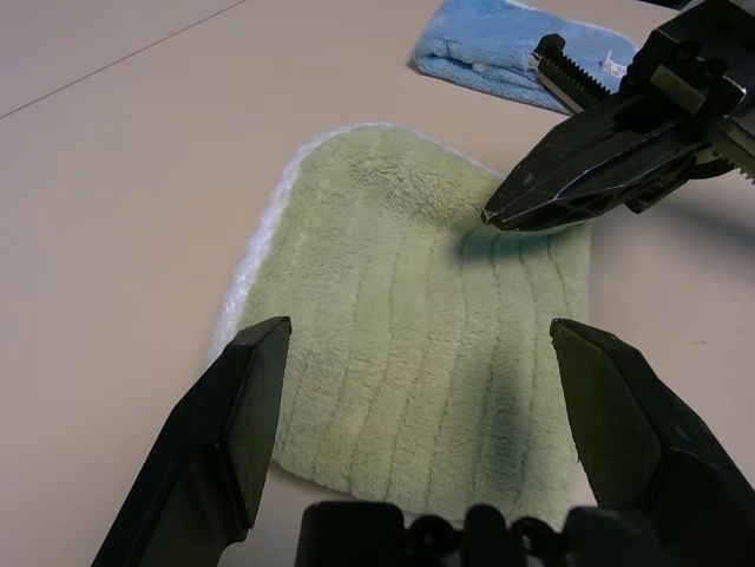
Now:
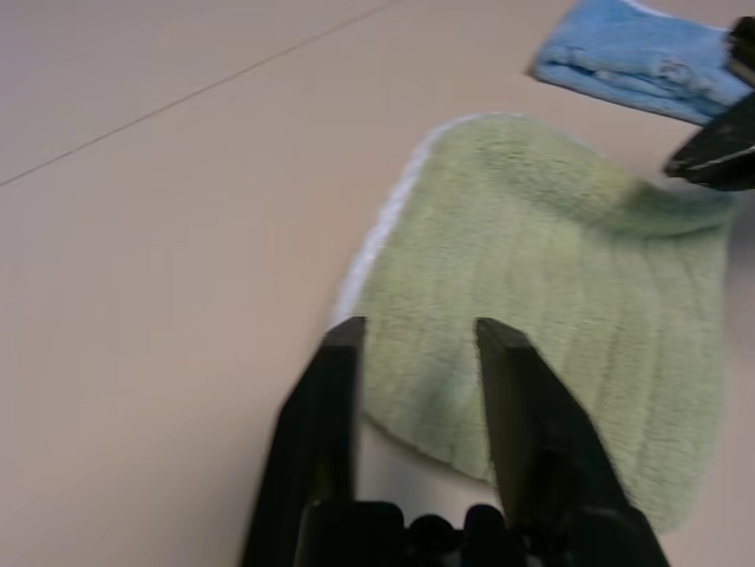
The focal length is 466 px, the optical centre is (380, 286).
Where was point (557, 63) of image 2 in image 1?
[436, 56]
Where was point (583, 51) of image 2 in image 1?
[459, 44]
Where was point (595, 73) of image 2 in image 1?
[472, 66]
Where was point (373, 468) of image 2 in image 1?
[271, 506]
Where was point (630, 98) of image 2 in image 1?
[505, 90]
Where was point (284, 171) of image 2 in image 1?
[157, 187]
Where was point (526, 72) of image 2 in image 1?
[409, 65]
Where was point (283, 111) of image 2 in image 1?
[153, 118]
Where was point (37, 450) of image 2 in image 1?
out of view
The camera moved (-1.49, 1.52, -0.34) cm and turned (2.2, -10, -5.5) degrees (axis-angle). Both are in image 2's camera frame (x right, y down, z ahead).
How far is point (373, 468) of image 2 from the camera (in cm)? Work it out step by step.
In image 1: (271, 506)
Lens distortion: small
With the camera's turn undone = (271, 506) rotated by (-2.2, 10, 5.5) degrees = (332, 514)
Shift in y = 514 - 468 = 46 px
Pixels from centre = 514 - 286 = 228 px
Depth = (focal length * move down - pixels from centre * move ahead) / shift = (466 * 1.52 - 228 * (-0.34)) / 46 = (708.32 - (-77.52)) / 46 = 785.84 / 46 = 17.1 cm
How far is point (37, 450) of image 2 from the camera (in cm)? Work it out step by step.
In image 1: out of view, so can't triangulate
Estimated depth ~ 16.9 cm
